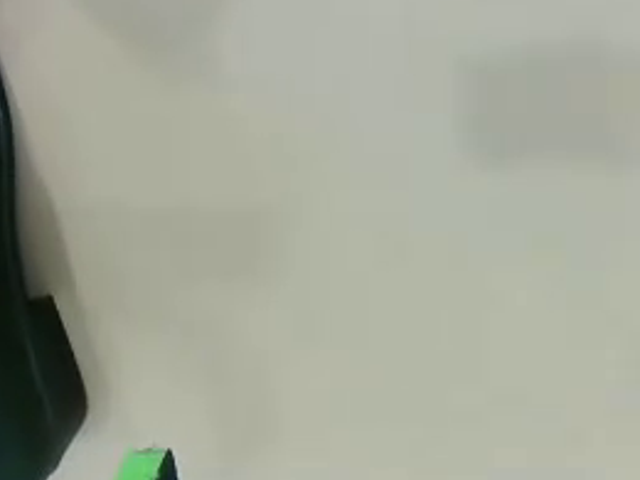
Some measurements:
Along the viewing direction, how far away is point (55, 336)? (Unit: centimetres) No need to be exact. 36 cm.
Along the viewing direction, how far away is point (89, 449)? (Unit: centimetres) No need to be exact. 40 cm.
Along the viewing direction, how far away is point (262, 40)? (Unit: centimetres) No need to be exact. 28 cm.
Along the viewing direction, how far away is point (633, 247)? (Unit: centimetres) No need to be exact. 27 cm.
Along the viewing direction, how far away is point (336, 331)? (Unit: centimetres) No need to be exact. 32 cm.
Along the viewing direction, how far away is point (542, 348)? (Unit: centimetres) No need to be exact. 30 cm.
